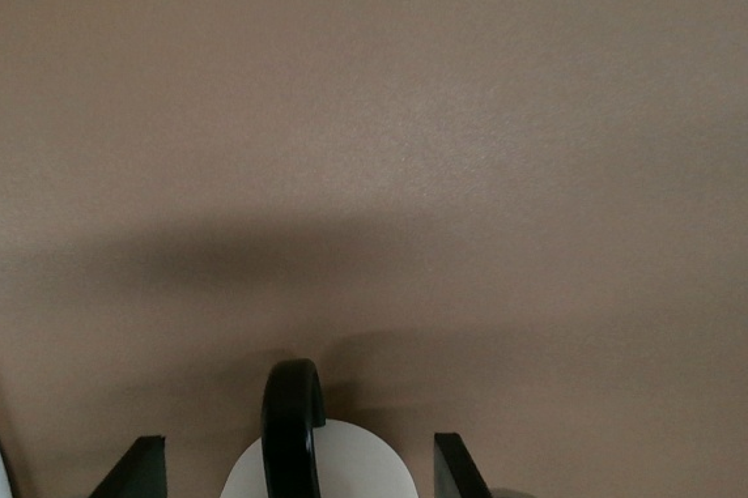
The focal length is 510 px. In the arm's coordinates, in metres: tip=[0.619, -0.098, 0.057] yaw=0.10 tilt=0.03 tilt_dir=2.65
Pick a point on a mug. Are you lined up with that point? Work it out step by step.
Mug: pixel (319, 497)
Where the gripper would land: (299, 447)
Offset right in the picture ≈ 0.007 m
Offset up in the picture ≈ -0.014 m
Picture right, in the arm's axes = (cos(yaw), sin(yaw)) = (cos(0.10), sin(0.10)) = (0.995, 0.100)
Picture up, in the arm's axes = (-sin(yaw), cos(yaw)) = (-0.100, 0.995)
Move = offset right * picture right + offset up * picture up = 0.007 * (0.995, 0.100) + (-0.014) * (-0.100, 0.995) = (0.008, -0.013) m
New position = tip + move = (0.619, -0.098) + (0.008, -0.013) = (0.627, -0.111) m
Distance to move = sqrt(0.008^2 + (-0.013)^2) = 0.015 m
Lined up (within 0.02 m)? 0.015 < 0.02, so yes
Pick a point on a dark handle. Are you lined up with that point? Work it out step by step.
Dark handle: pixel (293, 399)
Where the gripper would land: (299, 447)
Offset right in the picture ≈ -0.003 m
Offset up in the picture ≈ 0.014 m
Picture right, in the arm's axes = (cos(yaw), sin(yaw)) = (cos(0.10), sin(0.10)) = (0.995, 0.100)
Picture up, in the arm's axes = (-sin(yaw), cos(yaw)) = (-0.100, 0.995)
Move = offset right * picture right + offset up * picture up = -0.003 * (0.995, 0.100) + 0.014 * (-0.100, 0.995) = (-0.004, 0.014) m
New position = tip + move = (0.619, -0.098) + (-0.004, 0.014) = (0.615, -0.084) m
Distance to move = sqrt((-0.004)^2 + 0.014^2) = 0.015 m
Lined up (within 0.02 m)? 0.015 < 0.02, so yes
